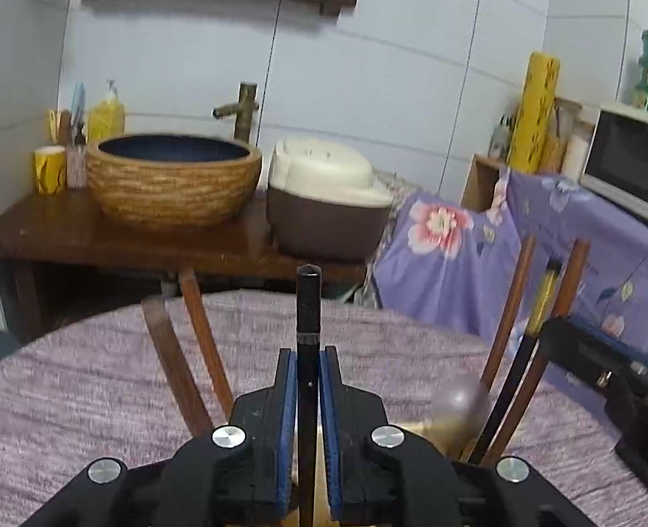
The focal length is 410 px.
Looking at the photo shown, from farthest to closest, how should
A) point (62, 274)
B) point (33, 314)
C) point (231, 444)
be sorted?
1. point (62, 274)
2. point (33, 314)
3. point (231, 444)

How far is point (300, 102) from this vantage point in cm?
105.8

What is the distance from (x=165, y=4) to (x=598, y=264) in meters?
1.24

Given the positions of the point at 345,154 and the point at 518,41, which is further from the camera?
the point at 518,41

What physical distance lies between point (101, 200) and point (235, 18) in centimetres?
60.9

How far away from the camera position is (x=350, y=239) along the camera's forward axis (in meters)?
0.73

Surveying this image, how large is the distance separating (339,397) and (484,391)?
0.14 meters

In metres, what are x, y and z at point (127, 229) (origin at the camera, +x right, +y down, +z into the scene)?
(-0.381, -0.065, 0.713)

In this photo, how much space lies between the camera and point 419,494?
6.3cm

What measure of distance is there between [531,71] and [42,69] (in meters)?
1.33

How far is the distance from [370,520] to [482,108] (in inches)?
52.71

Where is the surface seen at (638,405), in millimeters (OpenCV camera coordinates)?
(86, 39, 80)

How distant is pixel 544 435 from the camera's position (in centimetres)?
39.8

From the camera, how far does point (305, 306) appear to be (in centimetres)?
11.5

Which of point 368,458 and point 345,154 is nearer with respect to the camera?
point 368,458

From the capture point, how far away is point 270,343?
491 mm

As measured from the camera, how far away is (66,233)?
65.7cm

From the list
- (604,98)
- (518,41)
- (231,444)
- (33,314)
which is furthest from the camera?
(518,41)

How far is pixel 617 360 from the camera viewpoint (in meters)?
0.11

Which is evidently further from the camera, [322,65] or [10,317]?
[322,65]

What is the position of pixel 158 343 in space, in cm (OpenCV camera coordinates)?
(-5.1, 2.5, 11.6)

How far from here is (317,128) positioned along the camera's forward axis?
110.1 cm

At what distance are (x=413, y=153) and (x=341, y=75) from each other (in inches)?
13.04
